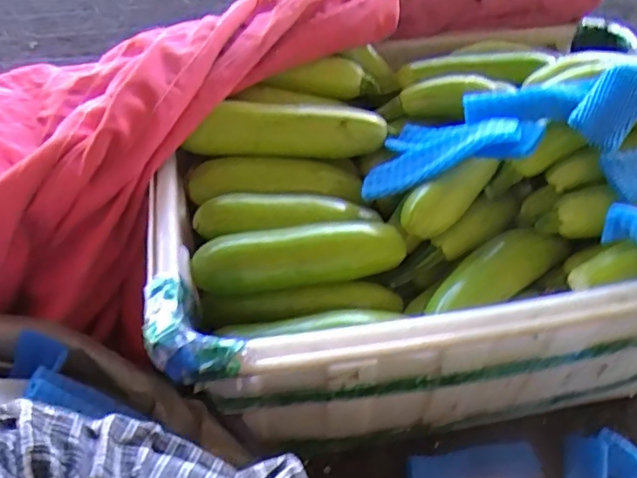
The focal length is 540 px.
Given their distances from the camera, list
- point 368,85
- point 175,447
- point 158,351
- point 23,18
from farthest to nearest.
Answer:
point 23,18 > point 368,85 > point 158,351 > point 175,447

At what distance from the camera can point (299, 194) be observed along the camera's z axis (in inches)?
24.89

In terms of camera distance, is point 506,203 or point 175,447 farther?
point 506,203

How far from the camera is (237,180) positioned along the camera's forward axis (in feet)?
2.043

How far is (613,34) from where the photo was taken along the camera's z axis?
31.82 inches

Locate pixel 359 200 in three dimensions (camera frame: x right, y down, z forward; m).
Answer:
(0.050, -0.048, 0.664)

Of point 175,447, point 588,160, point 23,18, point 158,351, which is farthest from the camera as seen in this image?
point 23,18

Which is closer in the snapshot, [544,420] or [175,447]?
[175,447]

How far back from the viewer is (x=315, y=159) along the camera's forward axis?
661mm

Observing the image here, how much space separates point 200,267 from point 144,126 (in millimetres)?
156

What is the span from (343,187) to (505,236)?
195 mm

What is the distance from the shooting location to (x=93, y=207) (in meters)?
0.575

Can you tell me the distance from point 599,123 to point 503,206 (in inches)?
5.21

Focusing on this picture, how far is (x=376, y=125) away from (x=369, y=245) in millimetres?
166

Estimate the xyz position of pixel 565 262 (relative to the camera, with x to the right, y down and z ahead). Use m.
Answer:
(0.273, 0.026, 0.599)

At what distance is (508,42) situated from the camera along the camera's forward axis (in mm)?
796

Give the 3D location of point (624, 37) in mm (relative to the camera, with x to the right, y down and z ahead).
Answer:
(450, -297, 797)

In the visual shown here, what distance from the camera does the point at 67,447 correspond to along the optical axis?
30.7 centimetres

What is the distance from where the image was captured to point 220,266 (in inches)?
21.50

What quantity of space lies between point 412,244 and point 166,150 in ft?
0.960

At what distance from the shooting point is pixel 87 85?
0.777 meters

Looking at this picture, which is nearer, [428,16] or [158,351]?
[158,351]

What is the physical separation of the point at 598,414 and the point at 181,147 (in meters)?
0.668
